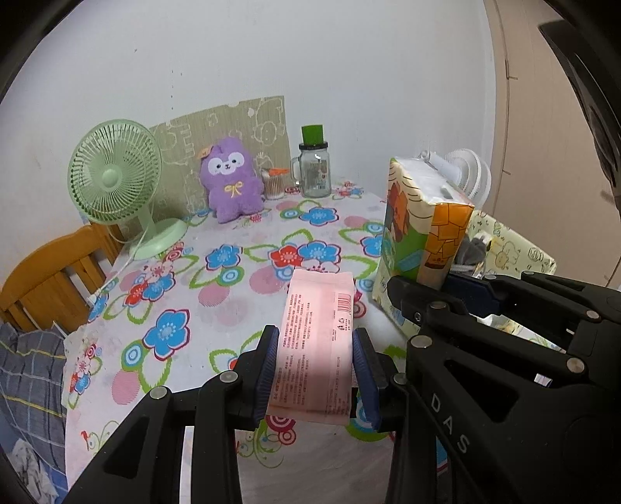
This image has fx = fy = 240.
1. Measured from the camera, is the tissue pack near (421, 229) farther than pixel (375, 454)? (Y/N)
N
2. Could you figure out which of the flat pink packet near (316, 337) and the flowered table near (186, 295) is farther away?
the flowered table
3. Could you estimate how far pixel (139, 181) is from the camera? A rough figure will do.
about 34 cm
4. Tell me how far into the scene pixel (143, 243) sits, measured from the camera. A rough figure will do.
about 47 cm
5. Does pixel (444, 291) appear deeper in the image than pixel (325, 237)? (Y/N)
N
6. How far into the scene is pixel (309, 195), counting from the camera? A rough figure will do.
about 59 cm
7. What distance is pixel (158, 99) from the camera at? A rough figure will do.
about 39 cm
